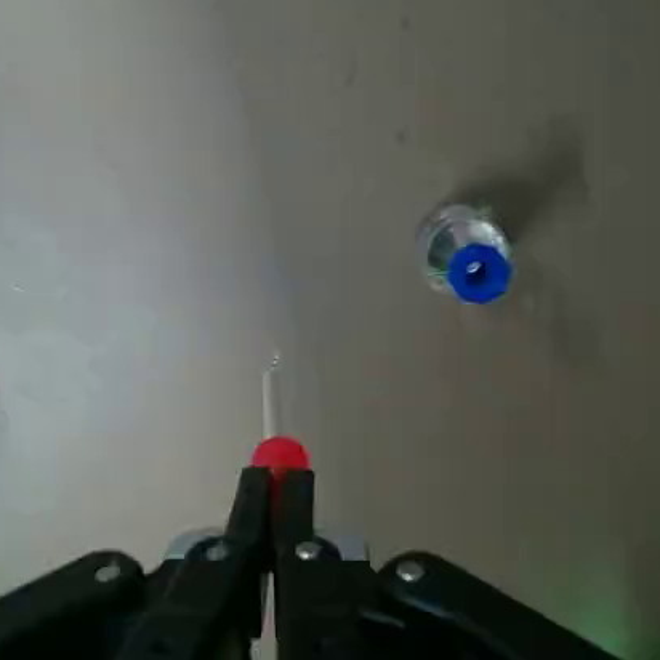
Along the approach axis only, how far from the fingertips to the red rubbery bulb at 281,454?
0.9 cm ahead.
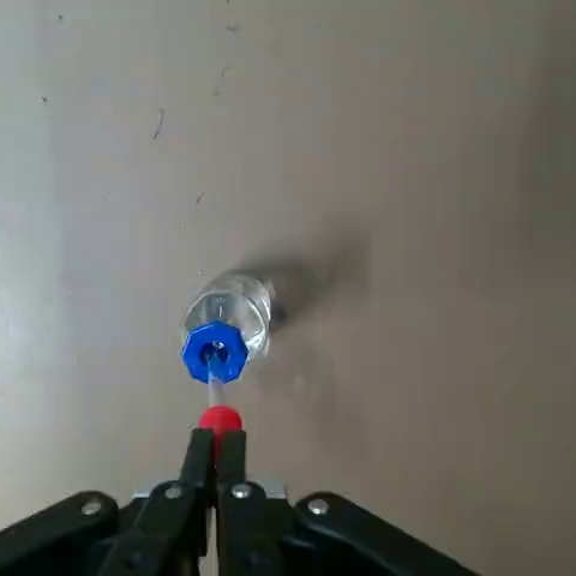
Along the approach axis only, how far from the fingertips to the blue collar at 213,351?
10.8 cm ahead.
